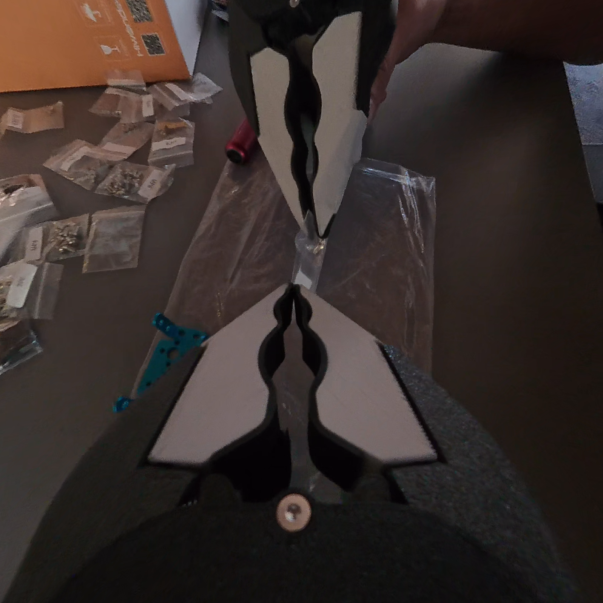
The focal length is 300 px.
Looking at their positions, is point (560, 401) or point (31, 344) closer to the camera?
point (560, 401)

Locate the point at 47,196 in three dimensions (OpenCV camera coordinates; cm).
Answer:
(-20.3, -8.3, 24.6)

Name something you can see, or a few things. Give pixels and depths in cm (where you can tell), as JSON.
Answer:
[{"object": "orange box", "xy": [45, 20], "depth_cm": 27.1}, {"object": "large clear plastic sheet", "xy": [241, 235]}, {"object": "brown table", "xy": [505, 267], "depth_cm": 21.2}]

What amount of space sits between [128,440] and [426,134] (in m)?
0.31

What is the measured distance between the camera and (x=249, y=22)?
17.3 centimetres

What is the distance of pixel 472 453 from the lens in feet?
0.21

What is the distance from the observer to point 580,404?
0.17m

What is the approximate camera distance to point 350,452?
0.07 meters

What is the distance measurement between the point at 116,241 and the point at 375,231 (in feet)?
0.64

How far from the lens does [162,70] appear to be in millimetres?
309

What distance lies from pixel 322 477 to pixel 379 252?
0.491ft

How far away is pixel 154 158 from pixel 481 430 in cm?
30.2

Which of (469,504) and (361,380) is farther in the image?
(361,380)

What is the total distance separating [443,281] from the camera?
0.686 ft

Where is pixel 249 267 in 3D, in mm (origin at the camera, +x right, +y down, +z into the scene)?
(-37, -24, 219)

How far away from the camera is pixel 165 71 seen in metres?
0.31

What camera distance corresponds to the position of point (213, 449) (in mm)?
64

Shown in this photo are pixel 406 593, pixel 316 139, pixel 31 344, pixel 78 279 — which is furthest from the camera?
pixel 78 279
